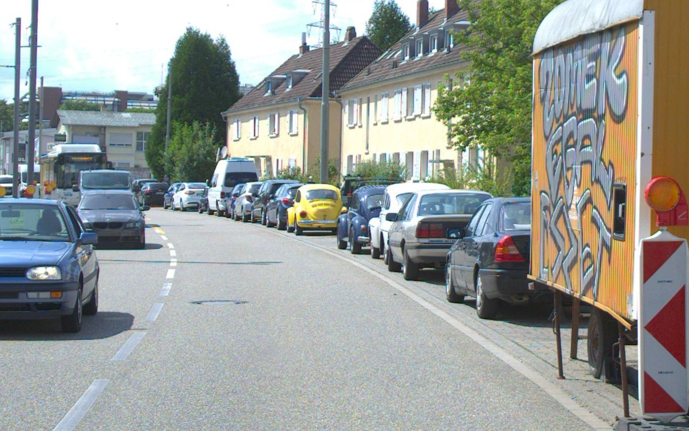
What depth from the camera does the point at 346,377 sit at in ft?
44.4

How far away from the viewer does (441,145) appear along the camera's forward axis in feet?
252

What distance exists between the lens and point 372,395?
12500 millimetres

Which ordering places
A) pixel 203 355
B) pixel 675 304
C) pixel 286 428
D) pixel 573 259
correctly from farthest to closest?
pixel 203 355
pixel 573 259
pixel 286 428
pixel 675 304

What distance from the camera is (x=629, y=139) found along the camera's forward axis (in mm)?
10617

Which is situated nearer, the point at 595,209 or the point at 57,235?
the point at 595,209

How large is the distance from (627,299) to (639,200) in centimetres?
73

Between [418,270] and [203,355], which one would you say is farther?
[418,270]

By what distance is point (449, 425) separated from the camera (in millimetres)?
11021

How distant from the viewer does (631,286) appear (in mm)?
10715

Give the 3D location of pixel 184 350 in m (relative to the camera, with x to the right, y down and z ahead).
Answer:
(-1.46, 1.22, 15.72)

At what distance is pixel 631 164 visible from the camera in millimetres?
10807

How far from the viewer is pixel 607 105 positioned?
11723 millimetres

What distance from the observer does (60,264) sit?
17.9 metres

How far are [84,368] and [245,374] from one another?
1.36 metres

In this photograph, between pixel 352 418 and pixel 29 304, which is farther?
pixel 29 304

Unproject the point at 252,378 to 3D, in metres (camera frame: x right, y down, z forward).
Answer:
(-0.72, 1.26, 13.53)

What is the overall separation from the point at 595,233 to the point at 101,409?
357 centimetres

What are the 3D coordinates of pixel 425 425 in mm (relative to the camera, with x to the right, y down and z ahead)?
(519, 1333, 11064)

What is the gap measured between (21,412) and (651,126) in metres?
4.53

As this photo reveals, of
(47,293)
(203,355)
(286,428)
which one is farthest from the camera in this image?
(47,293)

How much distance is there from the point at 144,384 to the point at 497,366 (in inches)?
123

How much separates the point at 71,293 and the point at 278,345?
8.98 feet
